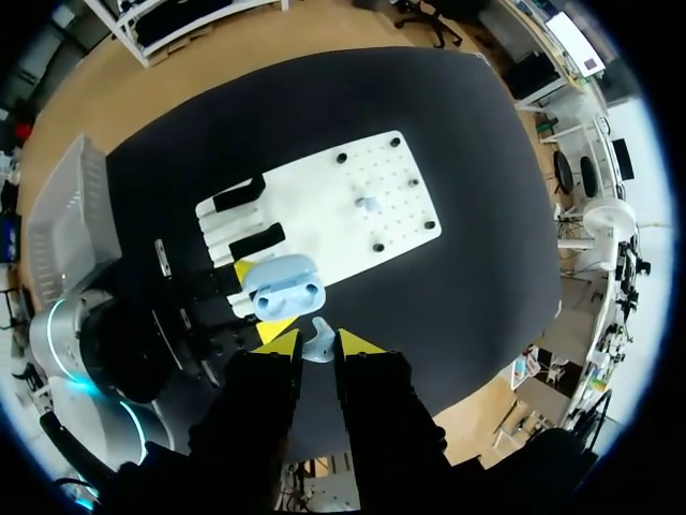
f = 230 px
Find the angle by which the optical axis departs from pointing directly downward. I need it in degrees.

9°.

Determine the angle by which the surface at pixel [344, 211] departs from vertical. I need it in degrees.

89°.

